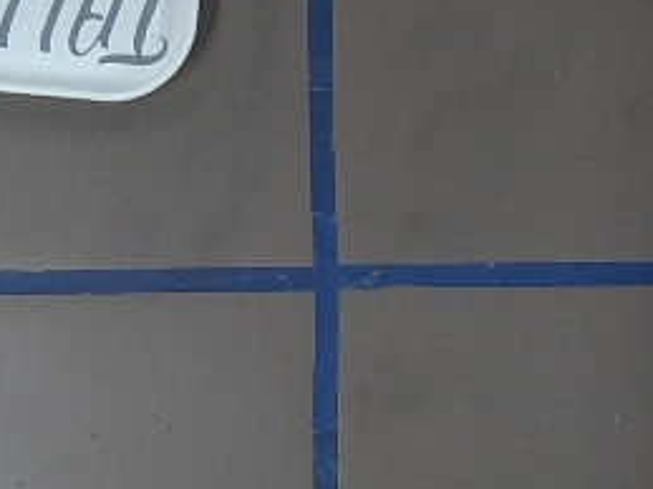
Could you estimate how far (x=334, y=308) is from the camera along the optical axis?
0.48m

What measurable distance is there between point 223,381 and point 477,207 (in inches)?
4.94

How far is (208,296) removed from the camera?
0.48 meters

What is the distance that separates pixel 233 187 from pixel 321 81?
0.183 feet

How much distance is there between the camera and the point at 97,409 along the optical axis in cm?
47.7

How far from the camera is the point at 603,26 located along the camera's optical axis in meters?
0.47

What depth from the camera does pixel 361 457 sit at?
482mm

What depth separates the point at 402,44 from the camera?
0.47m

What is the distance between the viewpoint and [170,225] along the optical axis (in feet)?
1.56

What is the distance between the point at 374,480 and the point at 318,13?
191mm

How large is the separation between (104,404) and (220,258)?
0.251 ft

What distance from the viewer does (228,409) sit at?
479mm

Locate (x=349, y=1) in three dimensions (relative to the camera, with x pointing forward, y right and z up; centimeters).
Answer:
(47.2, 0.9, 9.8)

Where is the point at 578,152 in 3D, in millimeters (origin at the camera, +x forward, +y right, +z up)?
(478, 101, 37)

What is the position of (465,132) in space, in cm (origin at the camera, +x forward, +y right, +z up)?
(47.6, 5.6, 4.5)

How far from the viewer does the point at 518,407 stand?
19.01 inches

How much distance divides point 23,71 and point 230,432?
169 millimetres

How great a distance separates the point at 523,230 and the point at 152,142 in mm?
154
